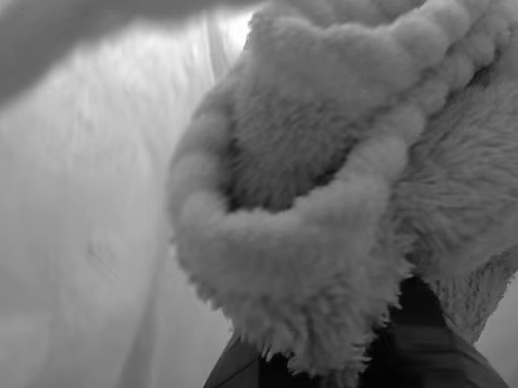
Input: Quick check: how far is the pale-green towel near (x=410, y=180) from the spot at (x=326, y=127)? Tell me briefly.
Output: Looks like 1.6 cm.
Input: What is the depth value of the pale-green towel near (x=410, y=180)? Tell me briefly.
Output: Roughly 6.9 cm from the viewpoint.
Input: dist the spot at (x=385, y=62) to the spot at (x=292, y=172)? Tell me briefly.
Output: Around 1.8 cm, point to point.
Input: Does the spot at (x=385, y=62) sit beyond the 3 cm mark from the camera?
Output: yes
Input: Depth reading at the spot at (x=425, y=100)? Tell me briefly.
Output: Close to 7.0 cm.
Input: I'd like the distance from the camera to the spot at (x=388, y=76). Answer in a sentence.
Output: The depth is 6.3 cm.
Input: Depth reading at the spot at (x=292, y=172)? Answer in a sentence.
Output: The camera is 6.4 cm from the spot at (x=292, y=172).
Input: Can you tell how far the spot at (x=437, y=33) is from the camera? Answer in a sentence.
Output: It's about 6.6 cm away.
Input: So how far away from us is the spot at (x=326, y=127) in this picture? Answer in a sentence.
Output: The depth is 6.3 cm.
